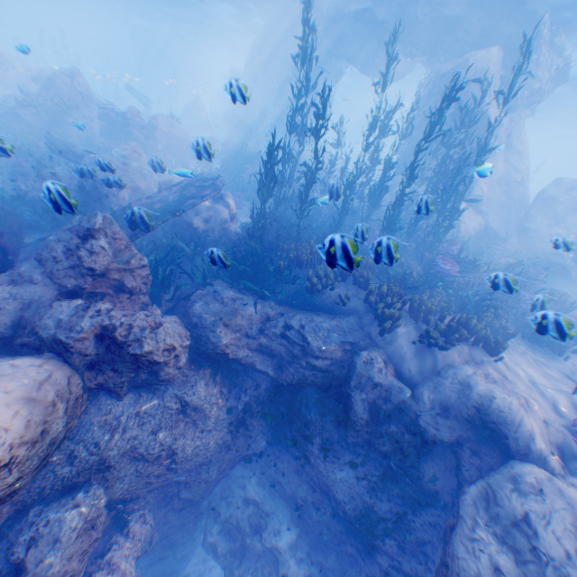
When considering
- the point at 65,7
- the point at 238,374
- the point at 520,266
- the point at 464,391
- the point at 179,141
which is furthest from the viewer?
the point at 65,7

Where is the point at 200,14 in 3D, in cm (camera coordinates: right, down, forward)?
(-977, -3041, 3206)

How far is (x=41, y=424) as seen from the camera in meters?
3.91

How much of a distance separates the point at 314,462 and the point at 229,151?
20761mm

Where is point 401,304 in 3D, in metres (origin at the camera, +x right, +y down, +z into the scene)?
(3.32, 0.46, 8.48)

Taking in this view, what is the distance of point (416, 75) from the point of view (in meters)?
34.2

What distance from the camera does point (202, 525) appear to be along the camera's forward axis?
34.2 feet

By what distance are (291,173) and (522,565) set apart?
45.6 ft

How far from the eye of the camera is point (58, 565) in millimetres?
4480

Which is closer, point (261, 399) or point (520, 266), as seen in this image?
point (261, 399)

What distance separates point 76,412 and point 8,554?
2.37 metres

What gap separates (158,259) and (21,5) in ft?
286

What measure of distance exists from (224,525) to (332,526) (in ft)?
10.6

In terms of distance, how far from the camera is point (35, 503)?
5004 mm

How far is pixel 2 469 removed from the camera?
3.40 metres

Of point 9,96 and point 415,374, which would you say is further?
point 9,96

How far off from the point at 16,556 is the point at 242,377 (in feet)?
16.5

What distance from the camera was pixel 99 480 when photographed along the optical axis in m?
5.74

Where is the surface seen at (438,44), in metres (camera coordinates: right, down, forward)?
(9.34, -15.18, 17.95)

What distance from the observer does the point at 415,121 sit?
62.5 ft

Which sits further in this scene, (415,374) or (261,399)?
(261,399)

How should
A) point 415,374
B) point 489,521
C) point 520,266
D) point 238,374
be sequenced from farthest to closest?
point 520,266
point 238,374
point 415,374
point 489,521

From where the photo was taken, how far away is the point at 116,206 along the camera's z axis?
435 inches
